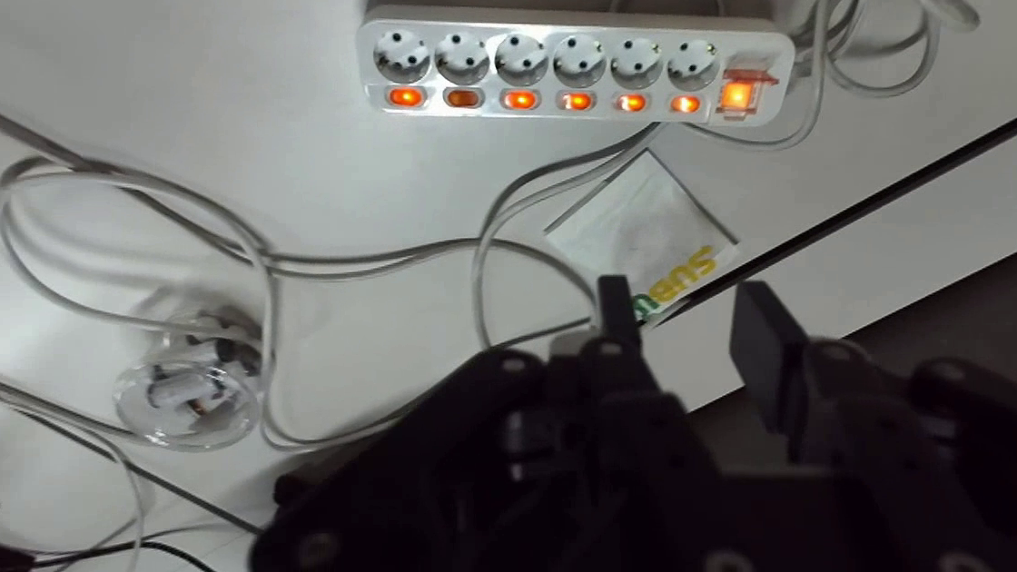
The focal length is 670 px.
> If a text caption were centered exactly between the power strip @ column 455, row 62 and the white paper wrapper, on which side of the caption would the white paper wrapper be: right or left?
right
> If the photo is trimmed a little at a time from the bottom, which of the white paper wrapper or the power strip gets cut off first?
the white paper wrapper
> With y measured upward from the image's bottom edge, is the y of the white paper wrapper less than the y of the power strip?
yes
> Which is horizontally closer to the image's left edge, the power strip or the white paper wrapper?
the power strip
